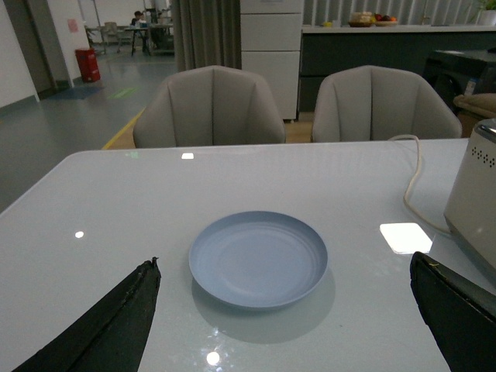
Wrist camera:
### I need the distance between the fingertips and the plate at [258, 257].
My estimate: 14.9 in.

